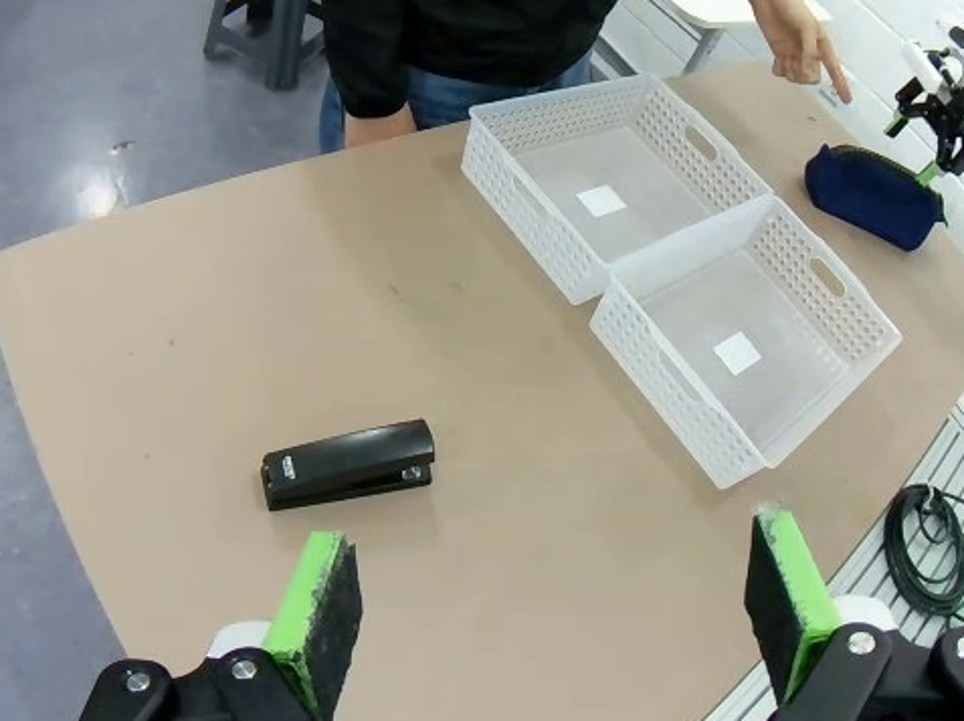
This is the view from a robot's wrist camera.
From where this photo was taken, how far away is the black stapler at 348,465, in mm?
464
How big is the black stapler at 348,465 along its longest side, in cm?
12
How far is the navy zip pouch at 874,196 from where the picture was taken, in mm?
888
